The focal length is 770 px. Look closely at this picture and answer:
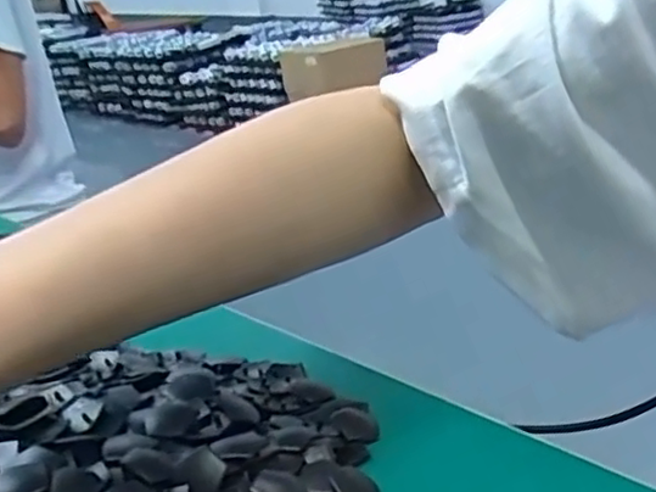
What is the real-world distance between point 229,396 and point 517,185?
0.143 meters

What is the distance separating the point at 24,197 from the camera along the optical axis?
4.273 feet

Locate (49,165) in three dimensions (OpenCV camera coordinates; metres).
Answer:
(-0.425, -0.122, 1.332)

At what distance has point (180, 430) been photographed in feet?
0.970

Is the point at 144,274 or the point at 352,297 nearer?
the point at 144,274

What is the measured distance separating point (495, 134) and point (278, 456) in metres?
0.144

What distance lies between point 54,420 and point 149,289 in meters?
0.060

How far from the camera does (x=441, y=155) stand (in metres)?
0.312

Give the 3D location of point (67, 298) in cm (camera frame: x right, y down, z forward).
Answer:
(-7.8, 1.7, 25.5)

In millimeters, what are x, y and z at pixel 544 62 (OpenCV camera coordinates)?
(78, -65, 270)

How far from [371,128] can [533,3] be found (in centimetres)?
8.4

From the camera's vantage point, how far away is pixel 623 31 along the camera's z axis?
0.815ft

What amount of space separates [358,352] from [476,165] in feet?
0.595

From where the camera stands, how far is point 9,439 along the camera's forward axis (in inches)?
11.07

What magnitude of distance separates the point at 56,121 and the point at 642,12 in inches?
46.61

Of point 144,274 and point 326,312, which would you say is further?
point 326,312

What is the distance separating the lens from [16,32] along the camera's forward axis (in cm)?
119.7

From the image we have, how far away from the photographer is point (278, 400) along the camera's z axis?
0.320 metres

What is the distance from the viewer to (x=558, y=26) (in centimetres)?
27.1

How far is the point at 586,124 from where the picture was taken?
0.896 ft
